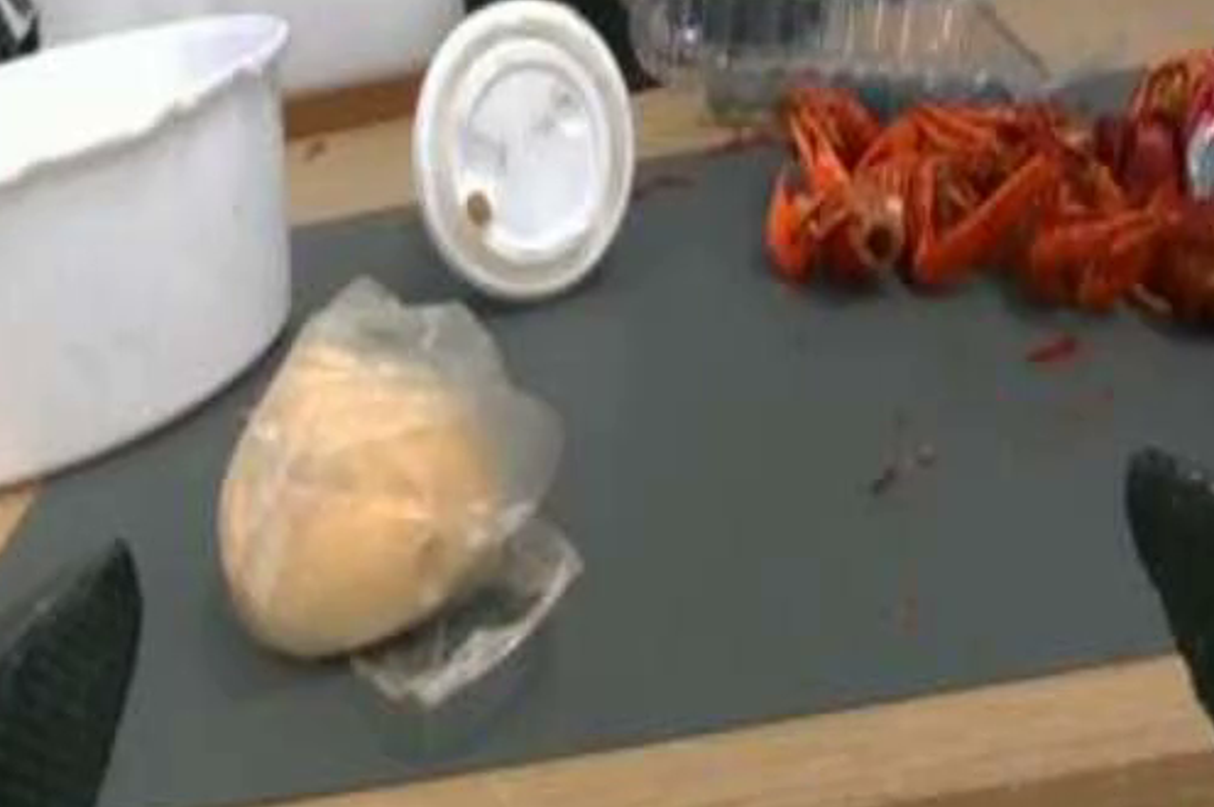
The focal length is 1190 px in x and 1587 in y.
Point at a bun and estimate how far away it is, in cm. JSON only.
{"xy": [370, 502], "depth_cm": 29.9}
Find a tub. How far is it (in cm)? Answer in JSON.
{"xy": [13, 248], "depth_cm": 39.7}
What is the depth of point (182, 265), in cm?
43.8
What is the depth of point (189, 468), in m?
0.425
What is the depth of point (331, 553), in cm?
29.7
